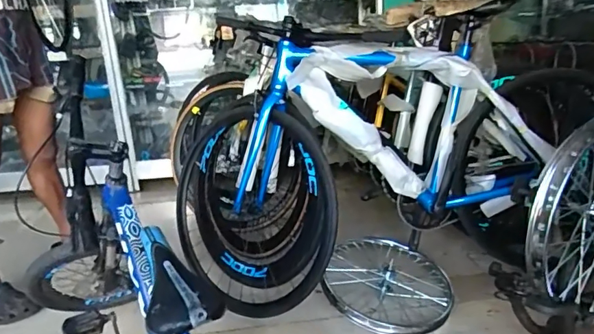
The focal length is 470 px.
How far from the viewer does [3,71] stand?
1524 millimetres

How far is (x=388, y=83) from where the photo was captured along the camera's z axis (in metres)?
2.03

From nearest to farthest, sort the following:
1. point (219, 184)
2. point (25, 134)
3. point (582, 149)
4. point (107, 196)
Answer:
point (582, 149) → point (107, 196) → point (25, 134) → point (219, 184)

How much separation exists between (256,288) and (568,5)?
186.8 cm

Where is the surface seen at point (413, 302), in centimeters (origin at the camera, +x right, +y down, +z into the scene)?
(35.9, 41.7, 143.8)

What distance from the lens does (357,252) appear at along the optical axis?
5.275ft

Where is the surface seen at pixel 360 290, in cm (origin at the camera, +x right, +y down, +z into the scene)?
(19.8, 38.4, 145.4)

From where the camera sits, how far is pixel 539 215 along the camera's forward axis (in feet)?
2.65

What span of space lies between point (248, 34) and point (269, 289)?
860 millimetres

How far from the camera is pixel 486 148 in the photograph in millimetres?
1733

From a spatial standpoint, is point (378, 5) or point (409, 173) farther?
point (378, 5)

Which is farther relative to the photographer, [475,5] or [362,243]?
[362,243]

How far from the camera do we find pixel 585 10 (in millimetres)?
1943

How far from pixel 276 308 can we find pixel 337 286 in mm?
200

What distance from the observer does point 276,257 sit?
1.59m

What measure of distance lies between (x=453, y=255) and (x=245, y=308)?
820 millimetres

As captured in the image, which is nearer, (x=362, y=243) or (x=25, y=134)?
(x=362, y=243)

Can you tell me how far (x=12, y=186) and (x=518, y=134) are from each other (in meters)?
2.46

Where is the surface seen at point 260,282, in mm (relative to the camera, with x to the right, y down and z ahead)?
(-121, 389, 1591)

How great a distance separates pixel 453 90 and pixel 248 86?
0.88m

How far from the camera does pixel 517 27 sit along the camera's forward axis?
7.870ft

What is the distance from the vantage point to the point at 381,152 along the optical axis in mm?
1433

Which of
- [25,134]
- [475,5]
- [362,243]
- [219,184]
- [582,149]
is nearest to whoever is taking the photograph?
[582,149]
